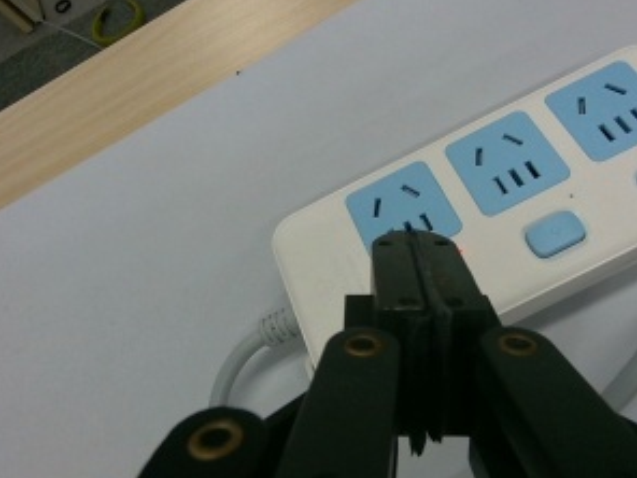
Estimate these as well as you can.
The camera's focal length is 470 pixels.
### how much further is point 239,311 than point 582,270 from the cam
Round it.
The front-to-back separation from point 582,270 back to point 239,311 is 7 centimeters.

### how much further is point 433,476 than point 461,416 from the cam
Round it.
The front-to-back separation from point 461,416 back to point 433,476 is 9 centimeters.

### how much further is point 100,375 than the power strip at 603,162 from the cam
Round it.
The front-to-back separation from the power strip at 603,162 back to point 100,375 is 7 centimeters.

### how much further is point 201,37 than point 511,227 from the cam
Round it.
The front-to-back separation from point 511,227 back to point 201,37 is 15 centimeters.

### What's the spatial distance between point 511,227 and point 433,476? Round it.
In the real scene, point 511,227 and point 433,476 are separated by 9 centimeters, point to point.

